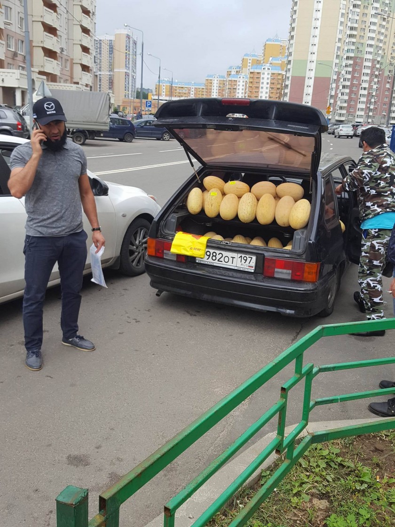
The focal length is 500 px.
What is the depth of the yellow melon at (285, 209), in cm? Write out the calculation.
Endpoints: (289, 195), (281, 226)
Actual span ≈ 30.6 cm
Span in pixels = √((289 - 281)² + (226 - 195)²) = 32 px
Depth = focal length × actual span / span in pixels = 500 × 30.6 / 32 = 478.1 cm
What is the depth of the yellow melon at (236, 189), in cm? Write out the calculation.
Endpoints: (223, 186), (249, 192)
Actual span ≈ 26.8 cm
Span in pixels = √((249 - 223)² + (192 - 186)²) = 27 px
Depth = focal length × actual span / span in pixels = 500 × 26.8 / 27 = 496.3 cm
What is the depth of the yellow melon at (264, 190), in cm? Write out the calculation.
Endpoints: (250, 190), (275, 190)
Actual span ≈ 25.7 cm
Span in pixels = 275 - 250 = 25 px
Depth = focal length × actual span / span in pixels = 500 × 25.7 / 25 = 514.0 cm
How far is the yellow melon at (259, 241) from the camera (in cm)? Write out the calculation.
Endpoints: (249, 243), (266, 246)
Actual span ≈ 17.2 cm
Span in pixels = √((266 - 249)² + (246 - 243)²) = 17 px
Depth = focal length × actual span / span in pixels = 500 × 17.2 / 17 = 505.9 cm
